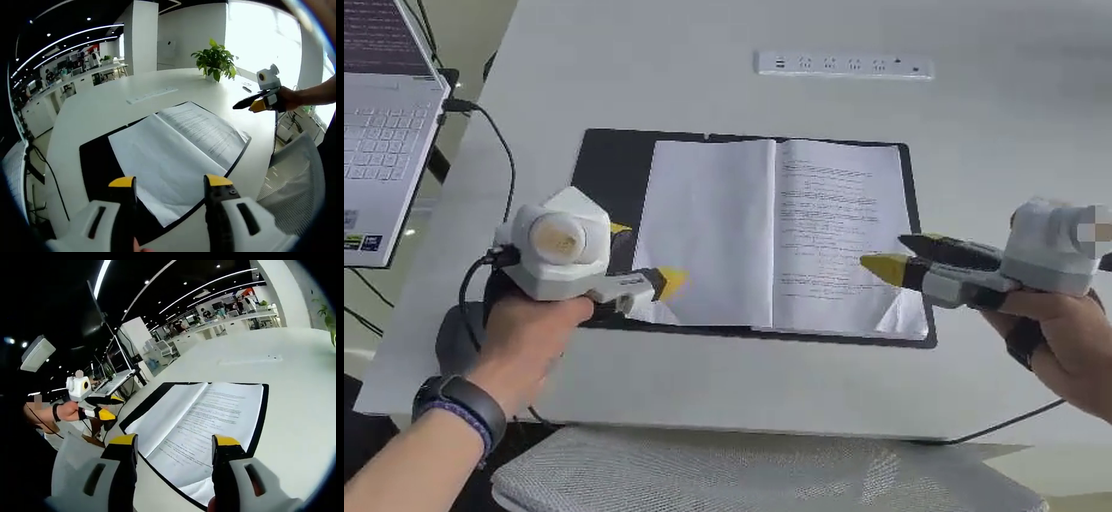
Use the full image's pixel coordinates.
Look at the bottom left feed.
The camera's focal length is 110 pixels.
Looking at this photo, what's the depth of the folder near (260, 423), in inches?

~6.3 inches

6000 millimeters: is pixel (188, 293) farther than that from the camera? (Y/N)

N

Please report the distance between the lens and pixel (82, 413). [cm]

~25.4 centimeters

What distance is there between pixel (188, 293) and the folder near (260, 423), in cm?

~590.2 centimeters

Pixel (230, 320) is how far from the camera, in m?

~1.720 meters

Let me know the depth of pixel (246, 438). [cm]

~15.2 centimeters

